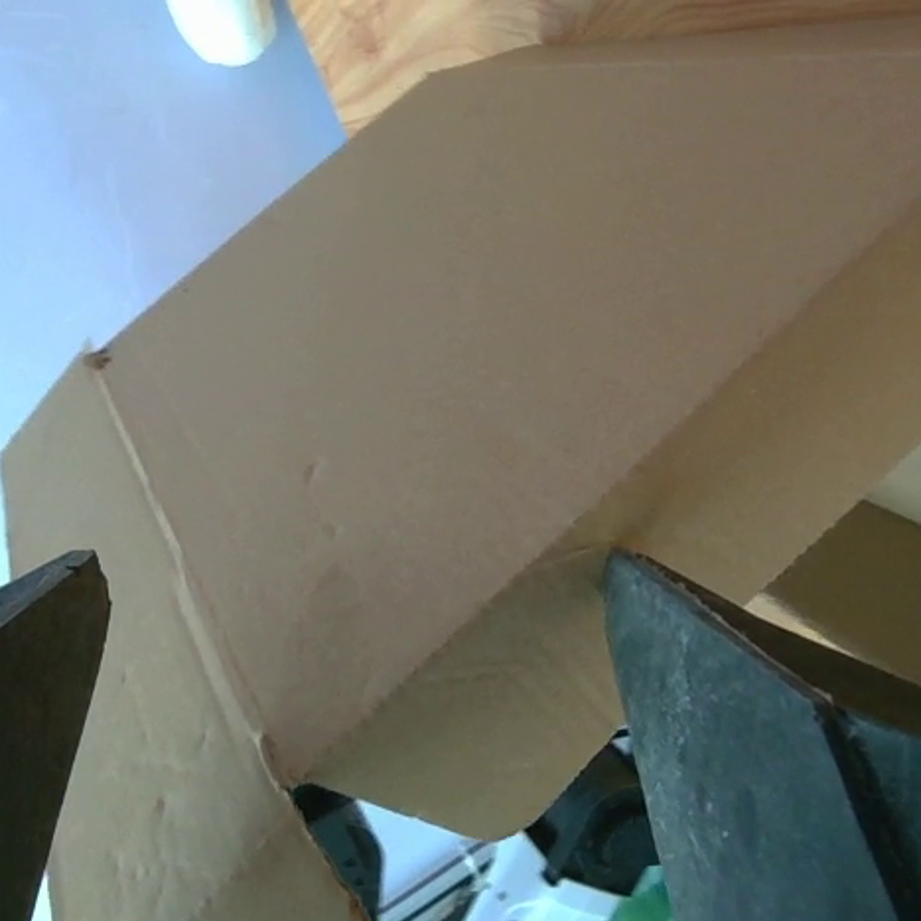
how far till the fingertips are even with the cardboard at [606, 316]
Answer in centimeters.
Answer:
4.5 centimeters
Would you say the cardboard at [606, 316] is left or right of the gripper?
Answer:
right
